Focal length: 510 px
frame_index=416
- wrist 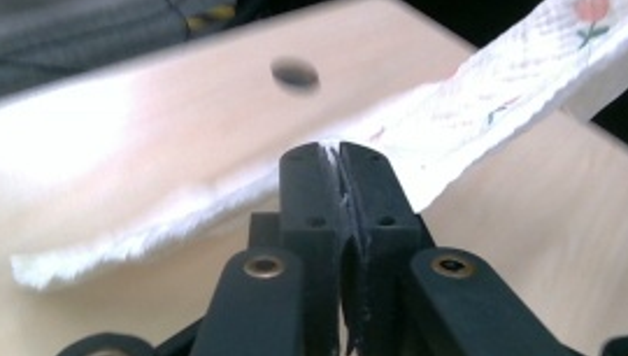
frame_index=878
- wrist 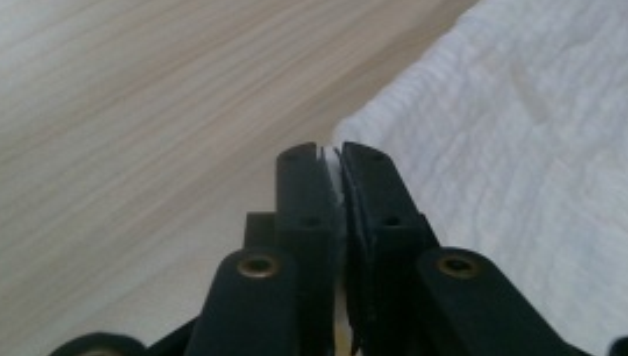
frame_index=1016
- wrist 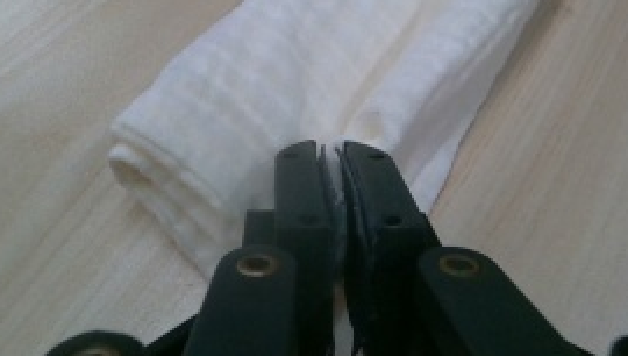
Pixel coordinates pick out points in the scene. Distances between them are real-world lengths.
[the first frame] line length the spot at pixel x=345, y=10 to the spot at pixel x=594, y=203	13 inches
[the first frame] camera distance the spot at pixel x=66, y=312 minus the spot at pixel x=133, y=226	-2 inches
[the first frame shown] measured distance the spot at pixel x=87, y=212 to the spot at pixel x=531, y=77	11 inches
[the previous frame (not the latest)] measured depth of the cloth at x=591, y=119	9 inches
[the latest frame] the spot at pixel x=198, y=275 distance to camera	4 inches
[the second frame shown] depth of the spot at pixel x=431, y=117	7 inches
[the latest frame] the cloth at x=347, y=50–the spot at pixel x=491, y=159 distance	2 inches
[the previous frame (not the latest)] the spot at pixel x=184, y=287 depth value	6 inches
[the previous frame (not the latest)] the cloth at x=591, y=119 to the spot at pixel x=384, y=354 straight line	7 inches
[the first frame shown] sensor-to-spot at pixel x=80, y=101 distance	15 inches
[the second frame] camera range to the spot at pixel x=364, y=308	3 inches
